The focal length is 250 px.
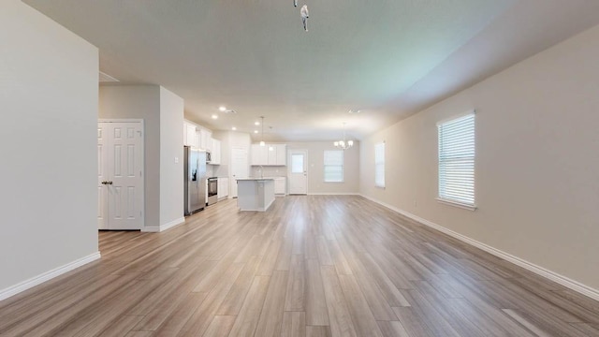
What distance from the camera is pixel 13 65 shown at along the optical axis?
234cm

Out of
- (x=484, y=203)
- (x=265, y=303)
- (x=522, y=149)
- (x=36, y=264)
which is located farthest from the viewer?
(x=484, y=203)

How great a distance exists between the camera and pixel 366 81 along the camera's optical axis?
4.22m

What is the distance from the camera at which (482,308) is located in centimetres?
203

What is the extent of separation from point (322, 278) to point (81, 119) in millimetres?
3376

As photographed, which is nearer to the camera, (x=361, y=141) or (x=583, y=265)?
(x=583, y=265)

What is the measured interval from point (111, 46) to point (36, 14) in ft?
2.22

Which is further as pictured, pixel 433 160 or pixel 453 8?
pixel 433 160

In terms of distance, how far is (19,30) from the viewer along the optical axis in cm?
238

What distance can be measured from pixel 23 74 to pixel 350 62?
3586 millimetres

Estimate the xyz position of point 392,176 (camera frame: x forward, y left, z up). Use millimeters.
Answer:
(7223, -2687, -230)

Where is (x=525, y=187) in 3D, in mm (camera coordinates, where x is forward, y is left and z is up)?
(2930, -2645, -225)

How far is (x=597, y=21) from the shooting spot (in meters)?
2.14

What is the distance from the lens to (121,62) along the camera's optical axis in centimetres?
355

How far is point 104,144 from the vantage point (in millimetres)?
4555

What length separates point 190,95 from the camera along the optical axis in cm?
502

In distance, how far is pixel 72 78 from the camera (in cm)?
292

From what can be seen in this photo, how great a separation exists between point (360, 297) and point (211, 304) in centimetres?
128

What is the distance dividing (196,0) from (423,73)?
127 inches

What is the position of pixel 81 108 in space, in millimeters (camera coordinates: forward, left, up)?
(3025, 2630, 730)

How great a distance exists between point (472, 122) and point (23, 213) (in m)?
5.64

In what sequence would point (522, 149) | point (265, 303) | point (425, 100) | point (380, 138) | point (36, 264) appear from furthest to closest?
point (380, 138), point (425, 100), point (522, 149), point (36, 264), point (265, 303)
